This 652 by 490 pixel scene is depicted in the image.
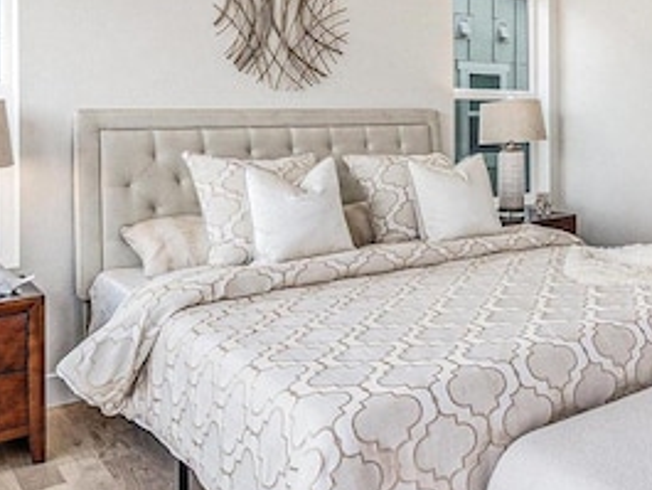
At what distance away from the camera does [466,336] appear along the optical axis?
2.20 m

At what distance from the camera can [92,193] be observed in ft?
11.6

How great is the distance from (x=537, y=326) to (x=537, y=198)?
2515 mm

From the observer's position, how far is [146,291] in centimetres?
285

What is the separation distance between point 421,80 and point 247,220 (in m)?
1.63

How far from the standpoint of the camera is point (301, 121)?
3985 millimetres

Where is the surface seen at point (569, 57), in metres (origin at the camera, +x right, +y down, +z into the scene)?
(1.56, -1.20, 4.91)

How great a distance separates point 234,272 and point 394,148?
5.33ft

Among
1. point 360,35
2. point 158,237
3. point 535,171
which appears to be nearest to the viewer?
point 158,237

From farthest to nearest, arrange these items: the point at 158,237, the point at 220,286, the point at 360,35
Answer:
the point at 360,35 > the point at 158,237 > the point at 220,286

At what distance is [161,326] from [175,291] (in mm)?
119

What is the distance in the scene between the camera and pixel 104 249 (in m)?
3.57

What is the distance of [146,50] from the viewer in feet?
12.0

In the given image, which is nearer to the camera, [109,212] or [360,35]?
[109,212]

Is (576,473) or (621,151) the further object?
(621,151)

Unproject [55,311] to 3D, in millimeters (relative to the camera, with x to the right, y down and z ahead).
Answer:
(-1079, 255, 3611)

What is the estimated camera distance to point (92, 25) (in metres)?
3.54

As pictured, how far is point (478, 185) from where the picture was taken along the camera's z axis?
11.8 feet

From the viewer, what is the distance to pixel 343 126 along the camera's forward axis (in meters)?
4.10

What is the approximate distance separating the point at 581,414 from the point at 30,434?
1.98 meters

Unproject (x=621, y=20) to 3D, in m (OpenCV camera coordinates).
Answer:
(1.76, -1.34, 4.51)

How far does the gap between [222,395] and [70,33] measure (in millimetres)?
1953

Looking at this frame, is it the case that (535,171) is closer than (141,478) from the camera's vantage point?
No
